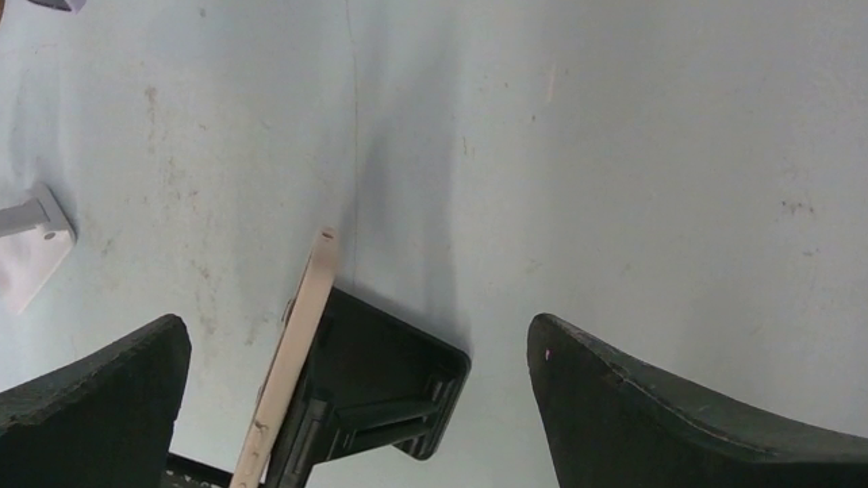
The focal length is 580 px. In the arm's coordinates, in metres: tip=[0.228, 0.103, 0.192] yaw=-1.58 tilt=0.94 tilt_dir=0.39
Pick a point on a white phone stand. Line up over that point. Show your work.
White phone stand: at (29, 229)
Where the gripper would land: (522, 273)
Error right in the image ≈ -0.368 m
Error up in the image ≈ 0.029 m
Image right, in the arm's axes = (cos(yaw), sin(yaw)) = (cos(-1.58), sin(-1.58)) = (-0.009, -1.000)
Image up, in the arm's axes = (-sin(yaw), cos(yaw)) = (1.000, -0.009)
Move = error right × image right + error up × image up = -0.368 × (-0.009, -1.000) + 0.029 × (1.000, -0.009) = (0.032, 0.368) m
Target = tip + move = (0.228, 0.103) + (0.032, 0.368) = (0.260, 0.471) m
Distance to move = √(0.032² + 0.368²) = 0.369 m
Lined up already (within 0.02 m)? 0.369 ≥ 0.02, so no
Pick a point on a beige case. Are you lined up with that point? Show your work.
Beige case: at (307, 306)
Where the gripper would land: (522, 273)
Error right in the image ≈ -0.062 m
Error up in the image ≈ -0.007 m
Image right, in the arm's axes = (cos(yaw), sin(yaw)) = (cos(-1.58), sin(-1.58)) = (-0.009, -1.000)
Image up, in the arm's axes = (-sin(yaw), cos(yaw)) = (1.000, -0.009)
Move = error right × image right + error up × image up = -0.062 × (-0.009, -1.000) + (-0.007) × (1.000, -0.009) = (-0.006, 0.062) m
Target = tip + move = (0.228, 0.103) + (-0.006, 0.062) = (0.222, 0.165) m
Distance to move = √((-0.006)² + 0.062²) = 0.062 m
Lined up (within 0.02 m)? 0.062 ≥ 0.02, so no
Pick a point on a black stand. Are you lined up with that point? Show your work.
Black stand: at (383, 376)
Where the gripper would land: (522, 273)
Error right in the image ≈ -0.072 m
Error up in the image ≈ -0.059 m
Image right, in the arm's axes = (cos(yaw), sin(yaw)) = (cos(-1.58), sin(-1.58)) = (-0.009, -1.000)
Image up, in the arm's axes = (-sin(yaw), cos(yaw)) = (1.000, -0.009)
Move = error right × image right + error up × image up = -0.072 × (-0.009, -1.000) + (-0.059) × (1.000, -0.009) = (-0.058, 0.073) m
Target = tip + move = (0.228, 0.103) + (-0.058, 0.073) = (0.170, 0.176) m
Distance to move = √((-0.058)² + 0.073²) = 0.093 m
Lined up (within 0.02 m)? 0.093 ≥ 0.02, so no
